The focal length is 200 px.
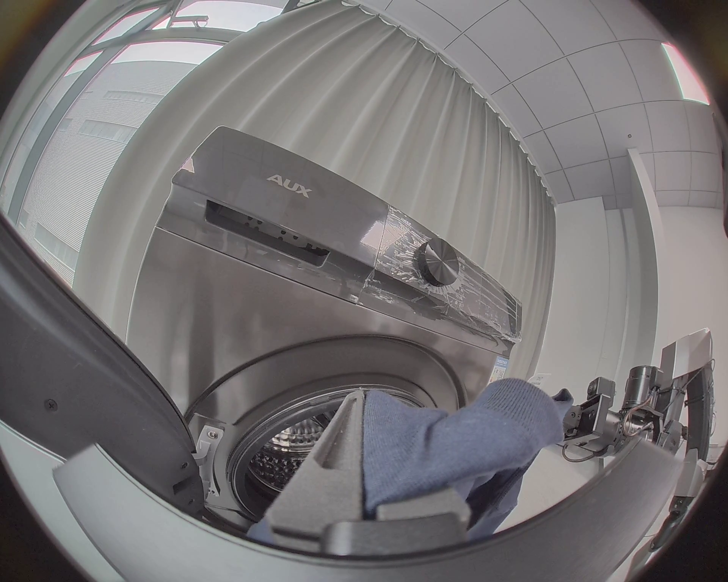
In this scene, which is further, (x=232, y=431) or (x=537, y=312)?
(x=537, y=312)

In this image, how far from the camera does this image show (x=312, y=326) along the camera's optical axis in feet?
0.608

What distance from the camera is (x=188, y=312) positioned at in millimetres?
140

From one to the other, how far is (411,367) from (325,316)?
0.139 metres

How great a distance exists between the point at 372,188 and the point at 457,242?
21.49 inches

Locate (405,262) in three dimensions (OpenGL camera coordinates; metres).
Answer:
(0.047, 0.031, -0.215)

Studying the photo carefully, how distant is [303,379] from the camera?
19.3 centimetres

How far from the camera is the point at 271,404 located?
0.585 feet

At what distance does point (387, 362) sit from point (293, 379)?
4.40 inches

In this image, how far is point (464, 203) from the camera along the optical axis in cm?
101.6

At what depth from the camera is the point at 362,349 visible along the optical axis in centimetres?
21.6

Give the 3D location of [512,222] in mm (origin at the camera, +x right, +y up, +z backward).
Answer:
(1177, 534, -1279)

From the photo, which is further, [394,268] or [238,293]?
[394,268]

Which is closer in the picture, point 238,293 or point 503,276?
point 238,293

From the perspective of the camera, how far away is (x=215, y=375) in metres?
0.151

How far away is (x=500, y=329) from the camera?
0.299 m

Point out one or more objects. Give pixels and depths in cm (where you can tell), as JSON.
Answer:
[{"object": "blue shirt", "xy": [448, 446]}, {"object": "drum", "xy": [293, 446], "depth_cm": 42.5}]

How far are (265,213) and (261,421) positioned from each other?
208mm
